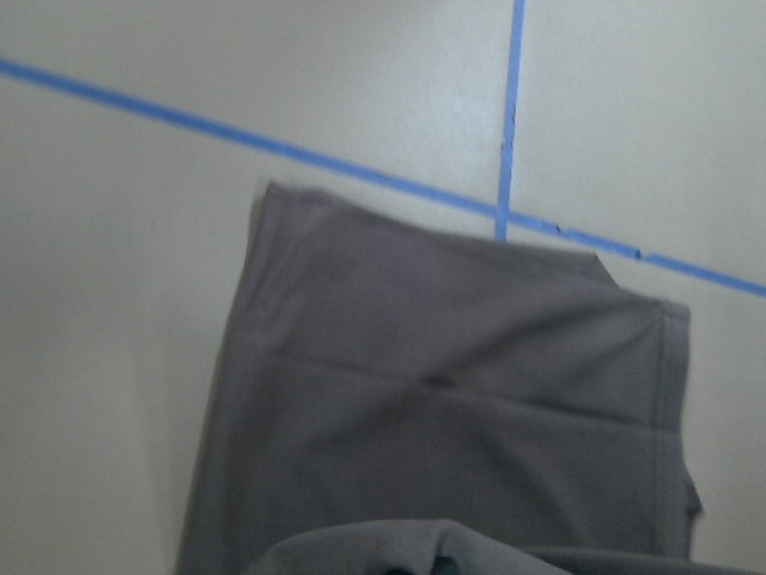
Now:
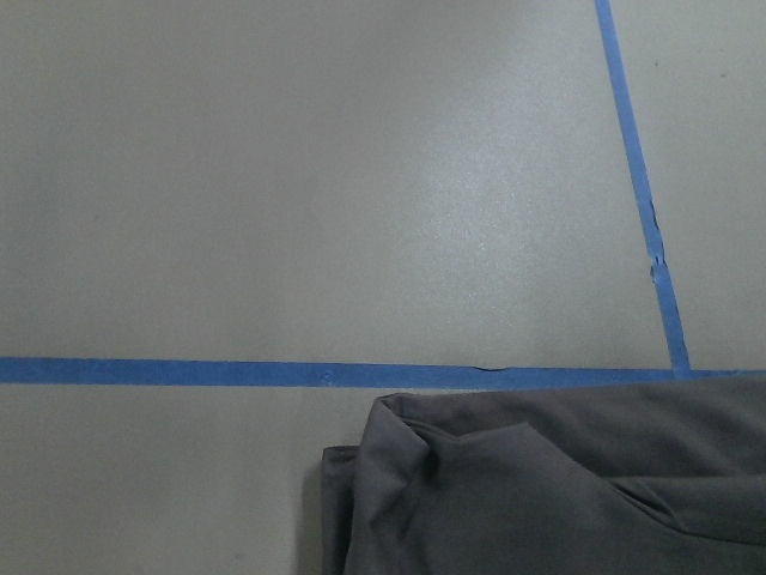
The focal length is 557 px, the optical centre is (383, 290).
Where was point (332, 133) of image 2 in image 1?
[325, 63]
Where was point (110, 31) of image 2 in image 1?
out of view
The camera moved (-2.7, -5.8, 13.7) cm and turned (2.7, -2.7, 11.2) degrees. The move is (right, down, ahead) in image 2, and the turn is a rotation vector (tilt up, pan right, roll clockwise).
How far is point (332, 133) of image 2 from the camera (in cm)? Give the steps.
Match in image 1: (325, 63)
Lens distortion: small
With the camera's turn undone = (325, 63) rotated by (-2.7, 2.7, -11.2) degrees = (313, 107)
Shift in y = 107 - 133 = -26 px
Pixels from centre = 107 - 290 = -183 px
Depth = (focal length · move down - pixels from centre · move ahead) / shift = (557 · (-5.8) - (-183) · 13.7) / (-26) = (-3230.6 - (-2507.1)) / (-26) = -723.5 / (-26) = 27.8 cm
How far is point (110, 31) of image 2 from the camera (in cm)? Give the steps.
Match in image 1: out of view, so can't triangulate
Depth ≈ 27.0 cm
